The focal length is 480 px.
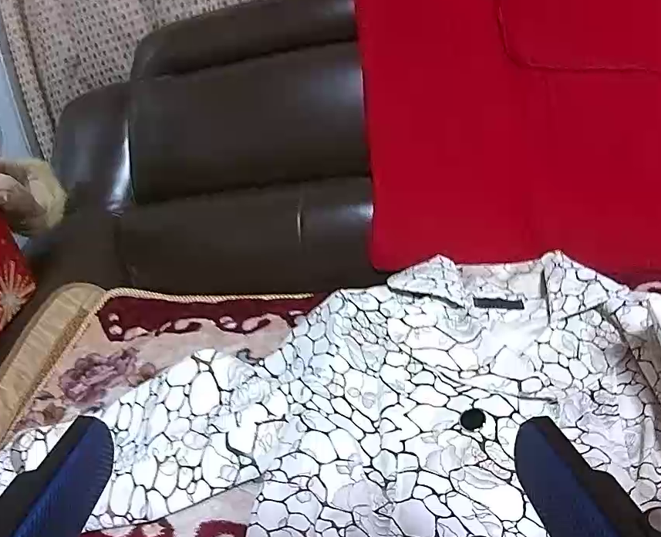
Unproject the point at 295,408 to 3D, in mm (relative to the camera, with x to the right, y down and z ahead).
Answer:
(-32, 132, 436)

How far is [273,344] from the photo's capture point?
59.9cm

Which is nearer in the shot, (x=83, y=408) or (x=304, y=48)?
(x=83, y=408)

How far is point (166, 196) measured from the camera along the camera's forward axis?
867 millimetres

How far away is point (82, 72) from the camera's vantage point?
3.365 ft

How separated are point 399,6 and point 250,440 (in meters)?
0.696

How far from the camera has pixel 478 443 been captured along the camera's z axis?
384 millimetres

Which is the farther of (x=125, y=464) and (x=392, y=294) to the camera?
(x=392, y=294)

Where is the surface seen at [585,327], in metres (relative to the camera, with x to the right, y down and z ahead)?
(0.286, 0.064, 0.477)

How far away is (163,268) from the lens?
0.795 metres

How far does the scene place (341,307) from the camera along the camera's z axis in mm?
534

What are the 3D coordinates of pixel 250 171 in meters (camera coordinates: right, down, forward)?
(-0.137, -0.167, 0.798)

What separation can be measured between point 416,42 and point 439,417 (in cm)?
58.0

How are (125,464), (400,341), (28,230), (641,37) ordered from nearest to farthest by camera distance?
(125,464)
(400,341)
(641,37)
(28,230)

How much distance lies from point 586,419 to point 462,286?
23.4cm

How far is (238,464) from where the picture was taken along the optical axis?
401 millimetres

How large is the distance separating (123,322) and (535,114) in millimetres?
733

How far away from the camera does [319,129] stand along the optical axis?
748mm

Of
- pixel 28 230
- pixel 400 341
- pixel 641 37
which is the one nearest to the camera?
pixel 400 341

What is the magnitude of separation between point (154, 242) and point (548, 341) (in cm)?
65.2

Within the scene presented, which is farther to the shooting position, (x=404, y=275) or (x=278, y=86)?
(x=278, y=86)

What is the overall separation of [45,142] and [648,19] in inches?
55.72

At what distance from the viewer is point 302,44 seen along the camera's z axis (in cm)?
78.2
